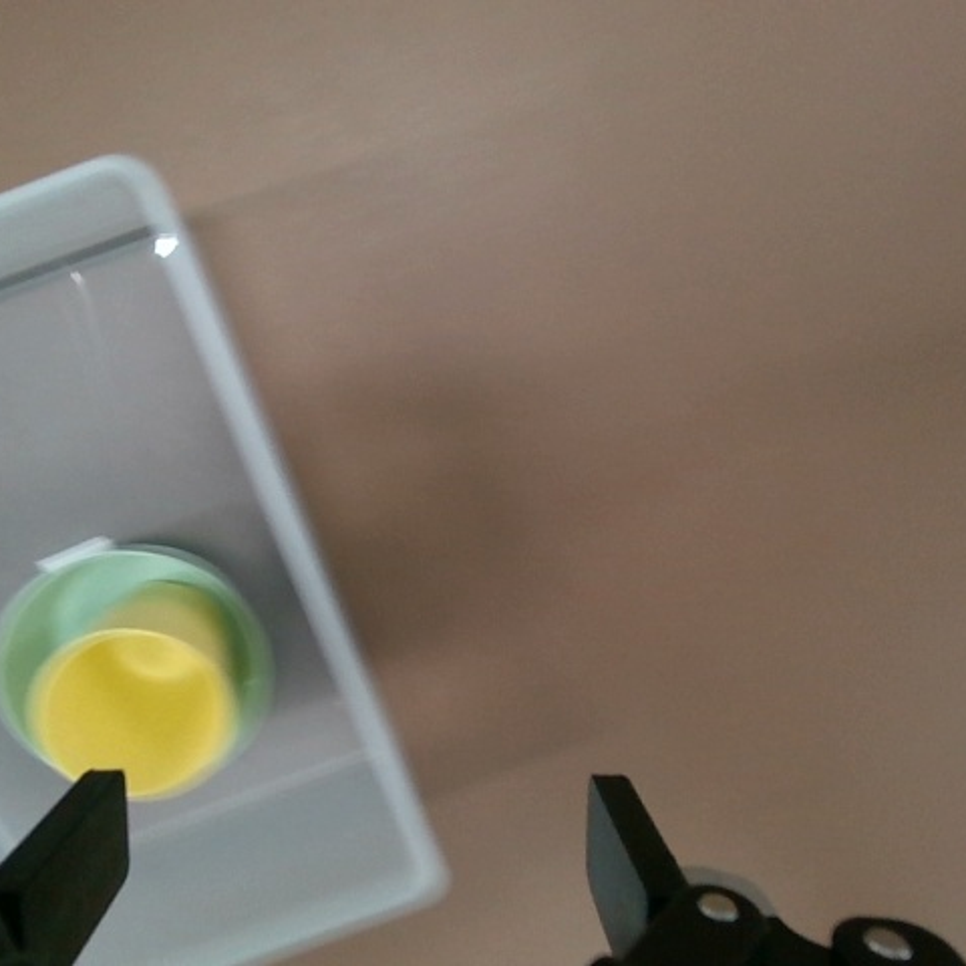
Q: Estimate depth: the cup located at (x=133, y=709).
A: 13.6 inches
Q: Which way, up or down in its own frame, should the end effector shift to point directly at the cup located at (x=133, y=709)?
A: down
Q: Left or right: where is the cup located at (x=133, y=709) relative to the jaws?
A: left
